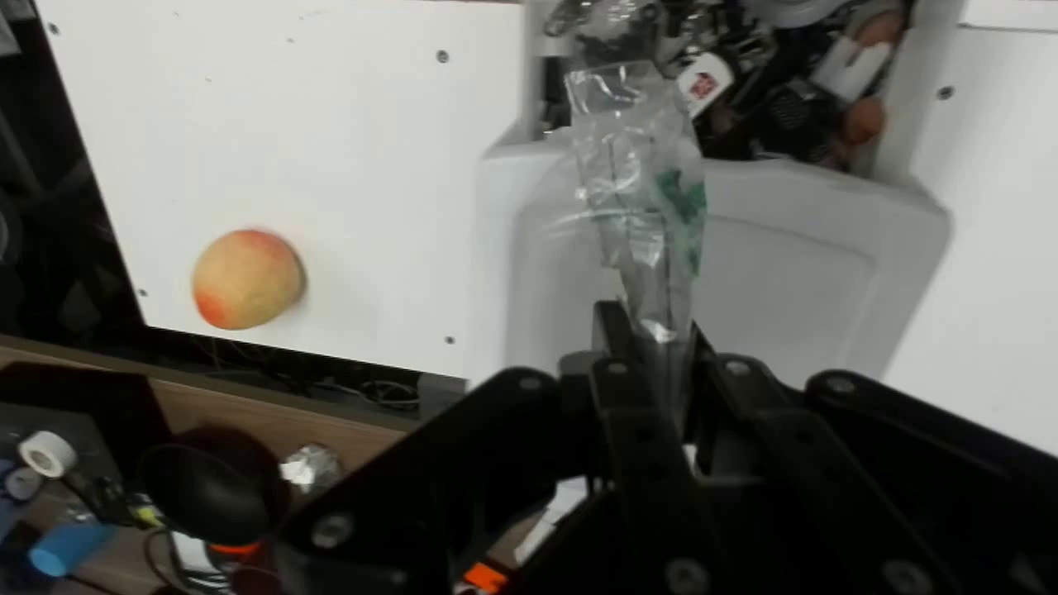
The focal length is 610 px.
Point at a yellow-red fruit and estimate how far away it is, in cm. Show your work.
Pixel: (248, 279)
Edges: (235, 231), (259, 325)
Size in pixels = √((259 - 235)² + (325 - 231)²) = 97 px
Real size ≈ 7.3 cm
Depth = focal length · real size / size in pixels = 610 · 7.3 / 97 = 45.9 cm
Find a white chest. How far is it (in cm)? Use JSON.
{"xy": [793, 286], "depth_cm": 23.6}
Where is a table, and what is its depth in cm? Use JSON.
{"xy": [355, 140], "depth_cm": 43.0}
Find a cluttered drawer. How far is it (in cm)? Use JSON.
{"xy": [906, 108], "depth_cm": 34.8}
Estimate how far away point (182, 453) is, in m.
0.701
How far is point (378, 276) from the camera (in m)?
0.485
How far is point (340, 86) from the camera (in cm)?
41.3
